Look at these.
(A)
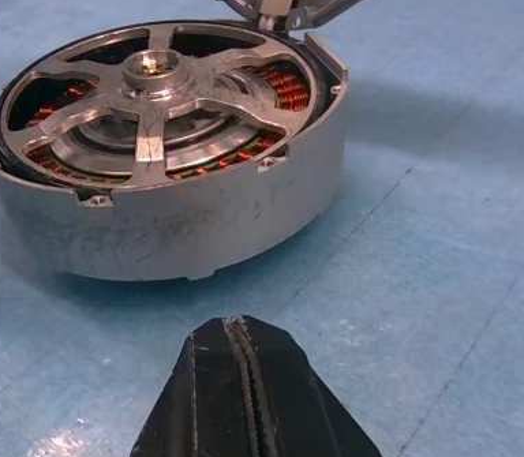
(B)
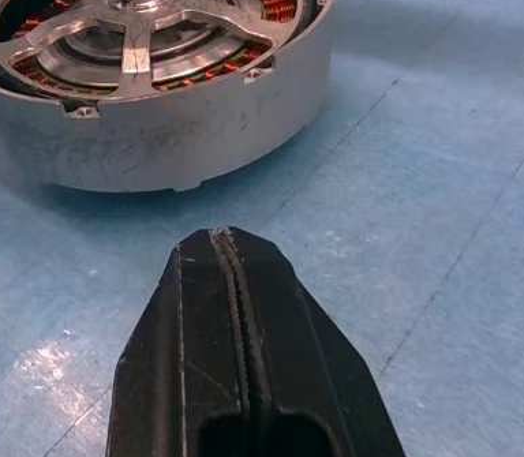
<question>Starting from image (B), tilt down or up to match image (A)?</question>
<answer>Up</answer>
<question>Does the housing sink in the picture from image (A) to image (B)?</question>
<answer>No</answer>
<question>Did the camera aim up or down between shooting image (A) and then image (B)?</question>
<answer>Down</answer>
